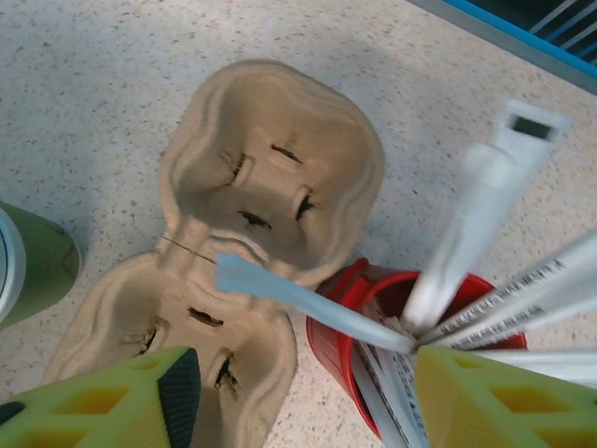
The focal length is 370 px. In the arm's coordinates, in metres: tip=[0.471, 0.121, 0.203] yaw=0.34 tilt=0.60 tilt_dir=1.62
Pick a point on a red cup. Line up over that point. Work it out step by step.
Red cup: pixel (361, 282)
Where the gripper would land: (270, 319)
Error right in the picture ≈ 0.049 m
Error up in the picture ≈ 0.018 m
Picture right, in the arm's axes = (cos(yaw), sin(yaw)) = (cos(0.34), sin(0.34)) = (0.943, 0.333)
Picture up, in the arm's axes = (-sin(yaw), cos(yaw)) = (-0.333, 0.943)
Move = error right × picture right + error up × picture up = 0.049 × (0.943, 0.333) + 0.018 × (-0.333, 0.943) = (0.040, 0.033) m
Target = tip + move = (0.471, 0.121) + (0.040, 0.033) = (0.511, 0.154) m
Distance to move = √(0.040² + 0.033²) = 0.052 m
Lined up before the move (within 0.02 m)? 0.052 ≥ 0.02, so no
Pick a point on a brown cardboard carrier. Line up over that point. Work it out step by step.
Brown cardboard carrier: pixel (272, 167)
Where the gripper would land: (270, 319)
Error right in the picture ≈ 0.005 m
Error up in the picture ≈ 0.087 m
Picture right, in the arm's axes = (cos(yaw), sin(yaw)) = (cos(0.34), sin(0.34)) = (0.943, 0.333)
Picture up, in the arm's axes = (-sin(yaw), cos(yaw)) = (-0.333, 0.943)
Move = error right × picture right + error up × picture up = 0.005 × (0.943, 0.333) + 0.087 × (-0.333, 0.943) = (-0.024, 0.084) m
Target = tip + move = (0.471, 0.121) + (-0.024, 0.084) = (0.447, 0.205) m
Distance to move = √((-0.024)² + 0.084²) = 0.087 m
Lined up before the move (within 0.02 m)? 0.087 ≥ 0.02, so no
